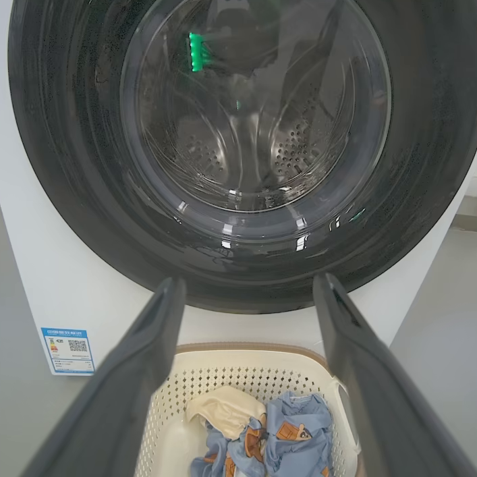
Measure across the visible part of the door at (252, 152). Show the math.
Physical size ≈ 43.5 cm
Opposite edges: (25, 152), (475, 152)
Size in pixels = 475 − 25 = 450 px
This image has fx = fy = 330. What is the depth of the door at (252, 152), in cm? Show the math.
Depth = focal length × physical size ÷ size in pixels = 330 × 43.5 ÷ 450 = 31.9 cm
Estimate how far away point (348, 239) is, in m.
0.397
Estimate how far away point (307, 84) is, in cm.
35.9
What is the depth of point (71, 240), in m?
0.398
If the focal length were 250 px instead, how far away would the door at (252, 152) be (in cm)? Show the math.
Depth = focal length × physical size ÷ size in pixels = 250 × 43.5 ÷ 450 = 24.2 cm
